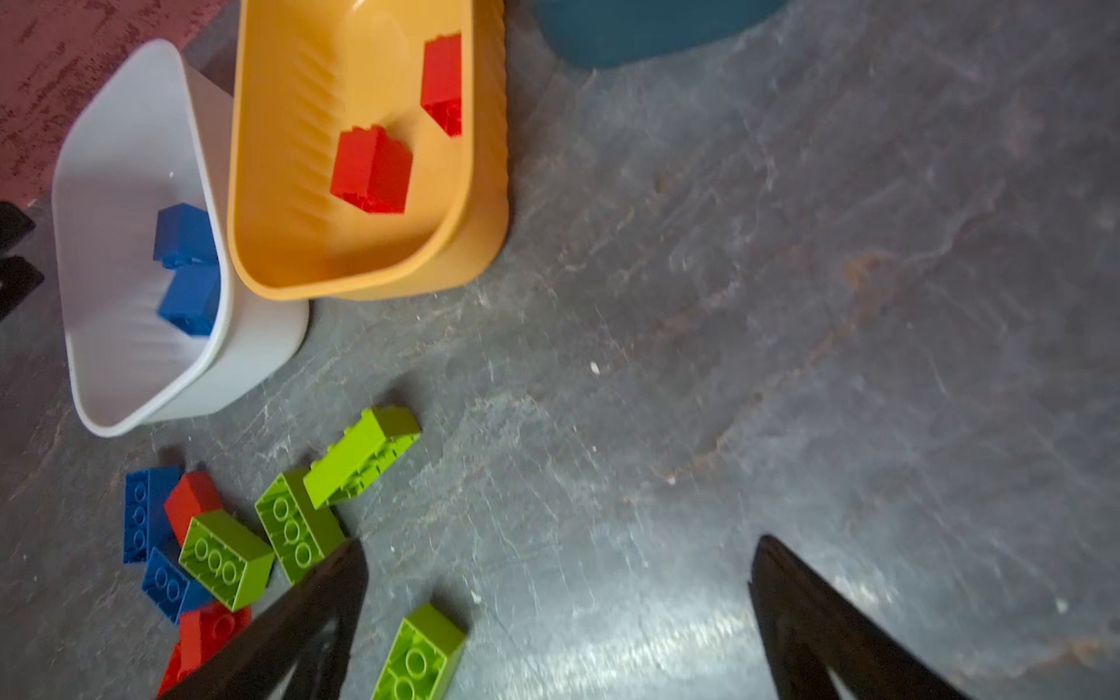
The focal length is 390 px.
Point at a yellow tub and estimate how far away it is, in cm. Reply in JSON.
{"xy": [328, 56], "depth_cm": 28.8}
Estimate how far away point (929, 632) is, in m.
0.156
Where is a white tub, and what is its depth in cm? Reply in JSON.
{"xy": [146, 149], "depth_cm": 33.4}
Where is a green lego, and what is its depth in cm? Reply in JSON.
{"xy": [379, 438], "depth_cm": 21.8}
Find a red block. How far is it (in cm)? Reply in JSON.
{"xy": [441, 88], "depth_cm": 22.5}
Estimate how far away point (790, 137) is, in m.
0.193
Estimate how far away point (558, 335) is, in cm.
22.3
